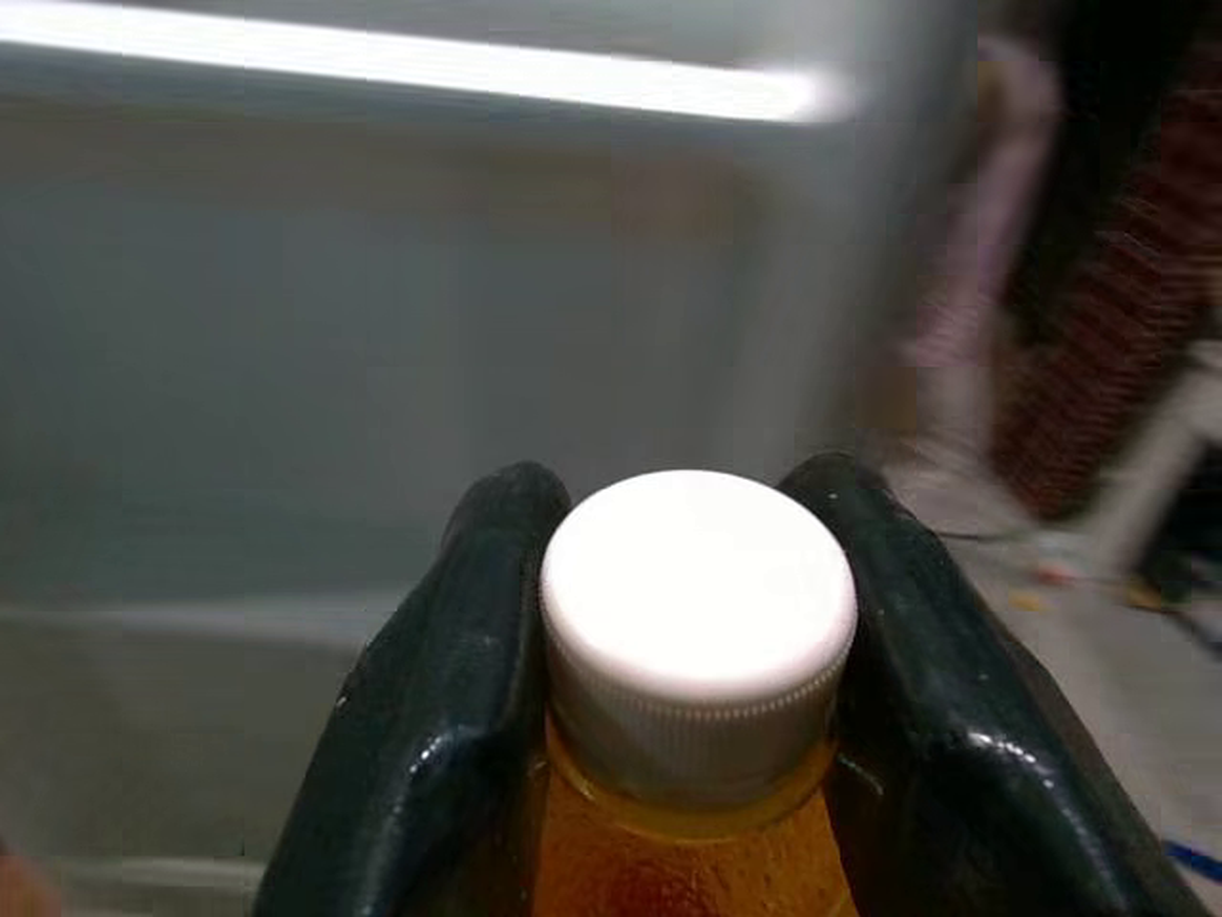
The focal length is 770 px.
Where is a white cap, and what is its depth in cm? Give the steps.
Location: (701, 602)
Opposite edges: (699, 472), (699, 809)
Size in the image = 809 - 472 = 337 px
Actual size ~ 3.1 cm
Depth = focal length * actual size / size in the image = 770 * 3.1 / 337 = 7.1 cm
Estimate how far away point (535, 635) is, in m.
0.066
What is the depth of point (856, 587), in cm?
6.9
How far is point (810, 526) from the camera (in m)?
0.071
